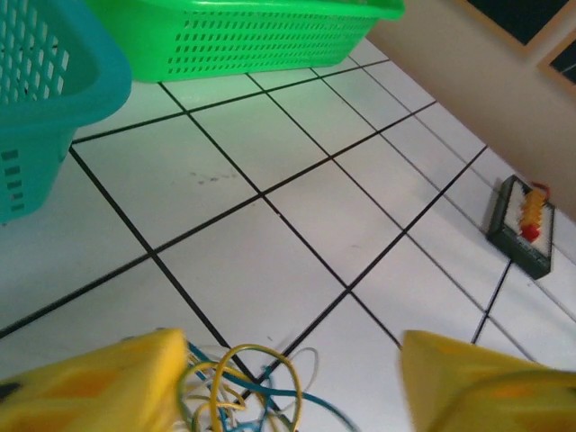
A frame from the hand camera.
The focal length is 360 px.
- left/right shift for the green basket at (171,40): 89 mm left
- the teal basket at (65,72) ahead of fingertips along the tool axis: 108 mm
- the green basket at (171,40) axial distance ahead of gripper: 229 mm
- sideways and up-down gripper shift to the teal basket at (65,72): 105 mm left, then 60 mm up
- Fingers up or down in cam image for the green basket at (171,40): up
